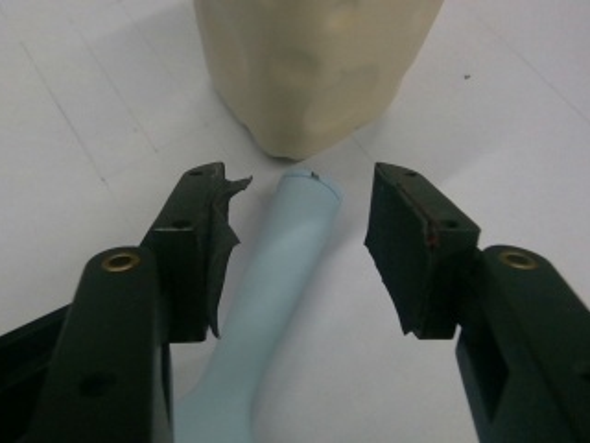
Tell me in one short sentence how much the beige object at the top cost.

The photo can't show how much the beige object cost.

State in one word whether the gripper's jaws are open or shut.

Open

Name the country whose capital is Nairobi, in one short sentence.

Nairobi is the capital of Kenya.

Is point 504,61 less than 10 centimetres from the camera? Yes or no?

No.

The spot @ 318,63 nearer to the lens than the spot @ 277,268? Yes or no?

Yes.

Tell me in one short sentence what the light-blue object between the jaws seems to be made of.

It seems to be made of smooth plastic.

